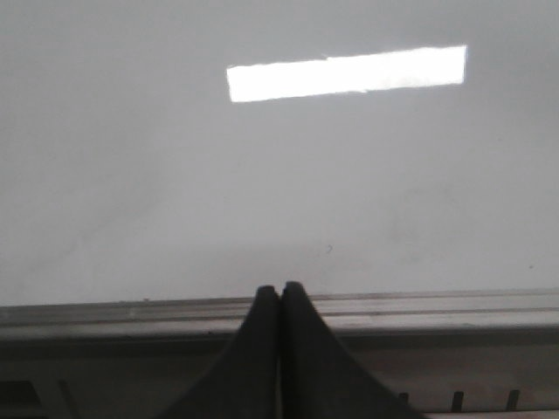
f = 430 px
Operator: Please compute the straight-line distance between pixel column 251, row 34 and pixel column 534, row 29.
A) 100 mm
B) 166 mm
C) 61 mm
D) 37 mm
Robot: B
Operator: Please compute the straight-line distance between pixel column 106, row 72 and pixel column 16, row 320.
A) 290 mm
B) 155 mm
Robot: B
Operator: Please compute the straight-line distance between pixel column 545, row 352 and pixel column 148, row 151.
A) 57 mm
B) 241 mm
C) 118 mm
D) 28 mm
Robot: B
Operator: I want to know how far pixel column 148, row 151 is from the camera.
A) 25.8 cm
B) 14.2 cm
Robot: A
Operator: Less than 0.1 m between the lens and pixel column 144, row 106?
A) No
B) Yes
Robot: A
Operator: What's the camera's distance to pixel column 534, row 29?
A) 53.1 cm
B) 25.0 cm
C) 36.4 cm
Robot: B
